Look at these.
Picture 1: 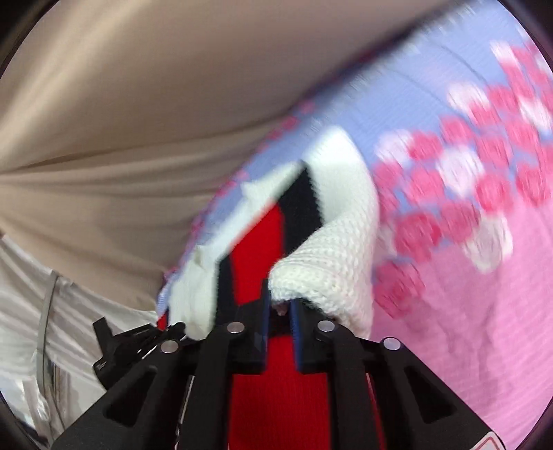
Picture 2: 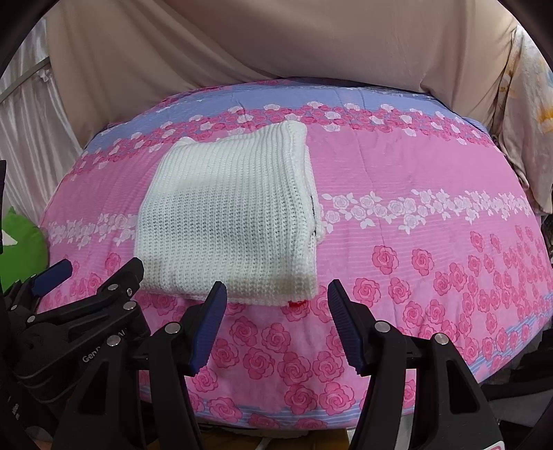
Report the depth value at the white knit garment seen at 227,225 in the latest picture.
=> The camera is 21.5 centimeters from the white knit garment seen at 227,225 in the latest picture.
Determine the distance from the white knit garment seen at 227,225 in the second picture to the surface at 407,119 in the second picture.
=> Best guess: 50.3 centimeters.
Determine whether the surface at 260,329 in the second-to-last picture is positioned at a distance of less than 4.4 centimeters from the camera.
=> no
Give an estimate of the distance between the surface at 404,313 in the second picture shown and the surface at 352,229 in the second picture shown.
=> That's roughly 12.7 centimeters.
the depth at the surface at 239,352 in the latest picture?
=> That's 20.1 centimeters.
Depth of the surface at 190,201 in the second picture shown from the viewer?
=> That's 22.8 centimeters.
